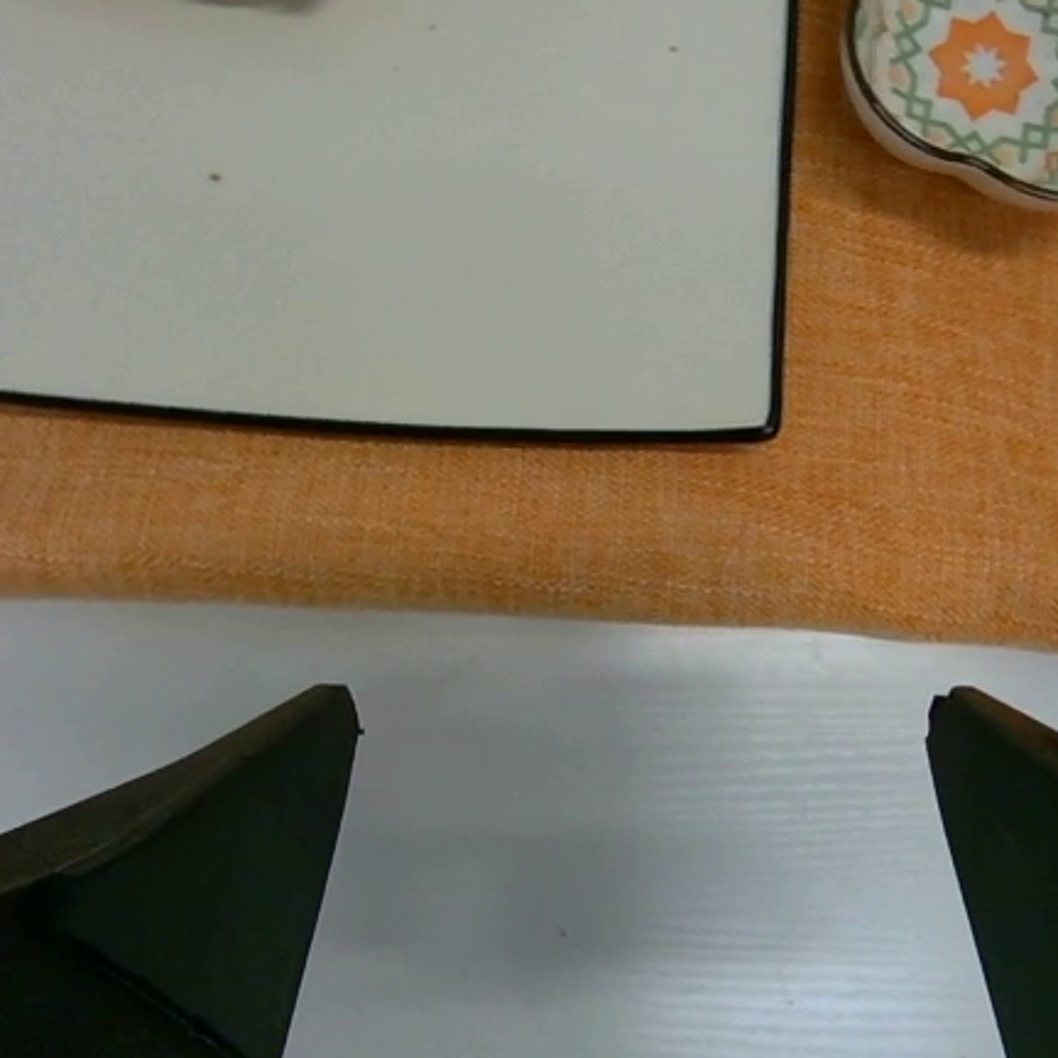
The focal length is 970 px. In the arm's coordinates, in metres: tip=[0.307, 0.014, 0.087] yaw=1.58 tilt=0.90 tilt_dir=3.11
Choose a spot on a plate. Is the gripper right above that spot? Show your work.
Plate: at (344, 211)
Spot straight below the gripper: (620, 665)
Gap right in the image: about -0.070 m
Gap up in the image: about 0.115 m
Image right, in the arm's axes = (cos(yaw), sin(yaw)) = (cos(1.58), sin(1.58)) = (-0.009, 1.000)
Image up, in the arm's axes = (-sin(yaw), cos(yaw)) = (-1.000, -0.009)
Move = gap right * image right + gap up * image up = -0.070 * (-0.009, 1.000) + 0.115 * (-1.000, -0.009) = (-0.114, -0.071) m
New position = tip + move = (0.307, 0.014) + (-0.114, -0.071) = (0.193, -0.057) m
Distance to move = sqrt((-0.114)^2 + (-0.071)^2) = 0.134 m
Lined up (within 0.02 m)? 0.134 >= 0.02, so no
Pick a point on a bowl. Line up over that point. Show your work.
Bowl: at (1049, 64)
Spot straight below the gripper: (620, 665)
Gap right in the image: about 0.115 m
Gap up in the image: about 0.162 m
Image right, in the arm's axes = (cos(yaw), sin(yaw)) = (cos(1.58), sin(1.58)) = (-0.009, 1.000)
Image up, in the arm's axes = (-sin(yaw), cos(yaw)) = (-1.000, -0.009)
Move = gap right * image right + gap up * image up = 0.115 * (-0.009, 1.000) + 0.162 * (-1.000, -0.009) = (-0.163, 0.114) m
New position = tip + move = (0.307, 0.014) + (-0.163, 0.114) = (0.144, 0.128) m
Distance to move = sqrt((-0.163)^2 + 0.114^2) = 0.199 m
Already lined up (within 0.02 m)? 0.199 >= 0.02, so no
